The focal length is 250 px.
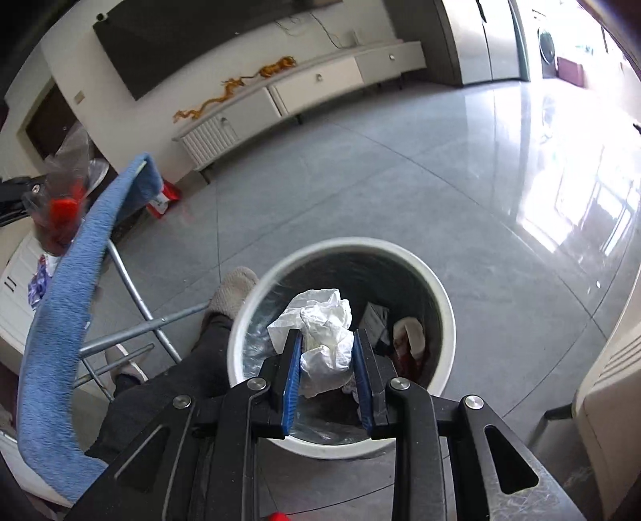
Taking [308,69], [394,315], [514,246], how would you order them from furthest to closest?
[308,69] > [514,246] > [394,315]

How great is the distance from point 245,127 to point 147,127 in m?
0.76

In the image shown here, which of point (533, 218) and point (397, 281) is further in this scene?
point (533, 218)

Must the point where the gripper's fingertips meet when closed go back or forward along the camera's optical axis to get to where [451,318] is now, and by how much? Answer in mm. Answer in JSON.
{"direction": "forward", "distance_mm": 68}

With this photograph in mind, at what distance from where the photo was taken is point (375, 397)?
0.230 ft

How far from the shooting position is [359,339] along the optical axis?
10.6 centimetres

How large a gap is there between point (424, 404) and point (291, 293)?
0.900 ft

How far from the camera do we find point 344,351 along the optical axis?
10.2 centimetres

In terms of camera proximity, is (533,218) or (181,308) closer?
(533,218)

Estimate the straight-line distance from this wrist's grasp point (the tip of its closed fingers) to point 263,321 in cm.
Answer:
19.6

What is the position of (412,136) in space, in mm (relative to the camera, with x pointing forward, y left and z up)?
(900, -369, 583)

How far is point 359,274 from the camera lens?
322 millimetres

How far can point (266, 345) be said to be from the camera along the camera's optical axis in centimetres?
29.9

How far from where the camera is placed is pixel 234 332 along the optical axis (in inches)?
10.80

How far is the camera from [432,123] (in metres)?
0.93

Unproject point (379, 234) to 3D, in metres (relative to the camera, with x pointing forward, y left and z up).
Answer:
(0.638, -0.143, 0.102)

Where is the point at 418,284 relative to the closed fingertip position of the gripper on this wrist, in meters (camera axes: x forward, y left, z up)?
(0.119, -0.096, 0.024)

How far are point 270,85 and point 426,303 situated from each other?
1.49 m

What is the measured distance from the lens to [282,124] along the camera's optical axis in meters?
1.46

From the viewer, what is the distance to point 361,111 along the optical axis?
1.26m

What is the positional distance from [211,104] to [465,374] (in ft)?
5.97

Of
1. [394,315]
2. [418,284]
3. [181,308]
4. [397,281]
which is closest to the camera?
[418,284]

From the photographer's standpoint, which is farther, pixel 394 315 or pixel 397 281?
pixel 394 315

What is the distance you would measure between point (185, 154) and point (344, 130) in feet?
3.73

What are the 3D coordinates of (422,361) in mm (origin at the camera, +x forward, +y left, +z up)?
(249, -108, -99)

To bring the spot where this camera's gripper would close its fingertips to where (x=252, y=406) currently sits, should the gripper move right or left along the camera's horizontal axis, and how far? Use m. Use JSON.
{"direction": "left", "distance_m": 0.025}

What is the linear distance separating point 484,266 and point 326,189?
0.59m
